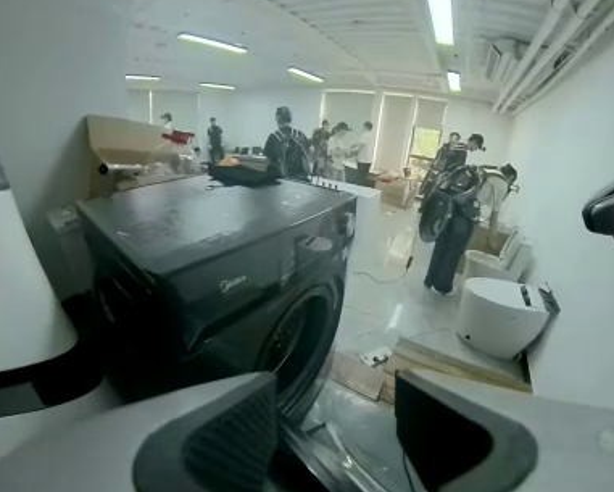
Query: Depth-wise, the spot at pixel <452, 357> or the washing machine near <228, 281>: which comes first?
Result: The washing machine near <228, 281>
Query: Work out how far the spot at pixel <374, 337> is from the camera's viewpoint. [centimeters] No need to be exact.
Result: 161 centimeters
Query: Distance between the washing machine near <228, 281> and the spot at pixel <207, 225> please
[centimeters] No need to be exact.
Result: 12 centimeters
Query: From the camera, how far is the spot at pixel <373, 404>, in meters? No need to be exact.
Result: 0.93 meters
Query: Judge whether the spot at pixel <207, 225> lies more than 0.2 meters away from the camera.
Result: Yes
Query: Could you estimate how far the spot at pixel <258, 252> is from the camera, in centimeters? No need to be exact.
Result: 38 centimeters
